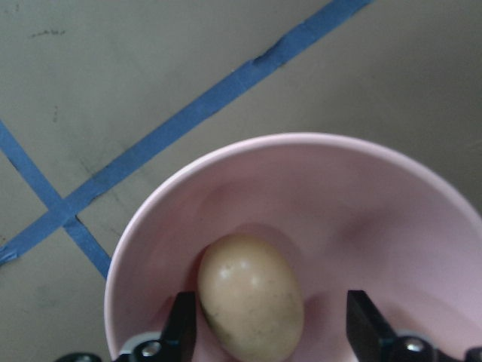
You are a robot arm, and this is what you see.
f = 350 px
Does the egg located at (x=248, y=286) appear on the right-hand side relative to the gripper?
A: Yes
B: No
=> B
If I want the jaws centered on the egg located at (x=248, y=286) vertically in the wrist view, how far up or down do I go?
=> up: 0.8 inches
